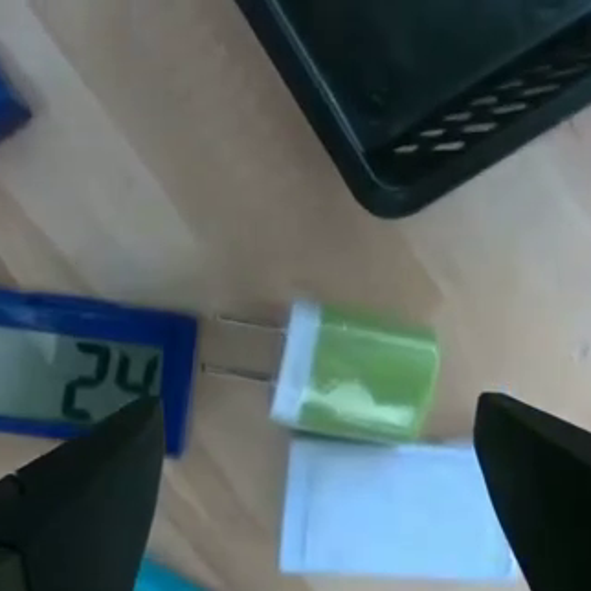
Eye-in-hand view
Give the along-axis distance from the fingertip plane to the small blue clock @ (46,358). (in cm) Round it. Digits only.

4

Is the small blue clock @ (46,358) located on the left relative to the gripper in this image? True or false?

True

